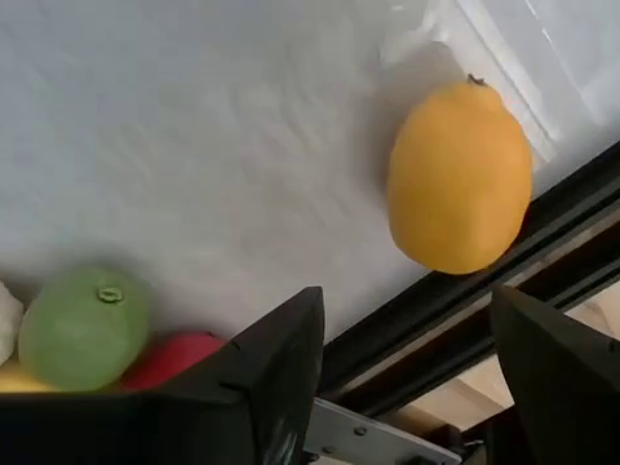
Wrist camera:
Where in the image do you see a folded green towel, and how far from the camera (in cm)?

I don't see a folded green towel.

